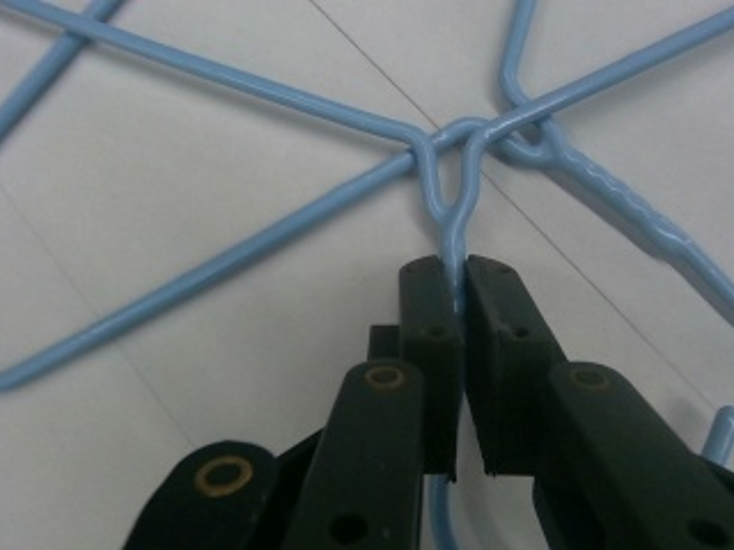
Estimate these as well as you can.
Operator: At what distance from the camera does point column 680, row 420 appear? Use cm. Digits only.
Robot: 10.1
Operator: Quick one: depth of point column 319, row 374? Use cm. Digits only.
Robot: 11.6
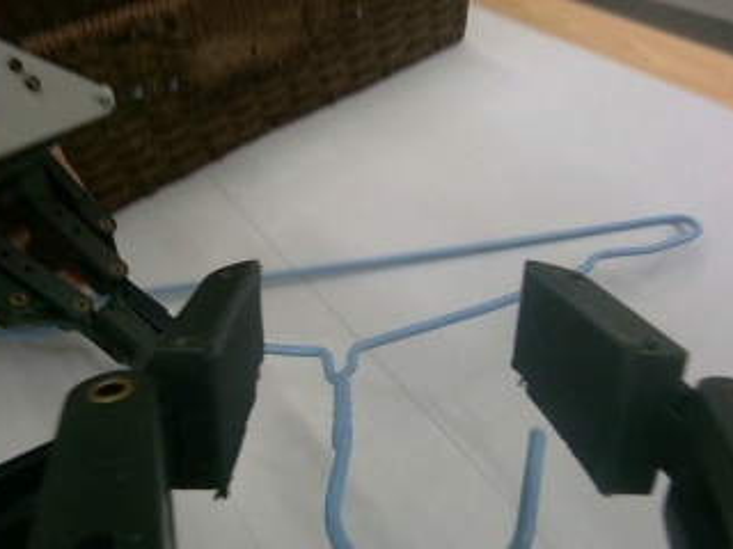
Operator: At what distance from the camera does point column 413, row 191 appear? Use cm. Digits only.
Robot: 31.9
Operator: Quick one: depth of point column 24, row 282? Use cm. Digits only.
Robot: 18.4
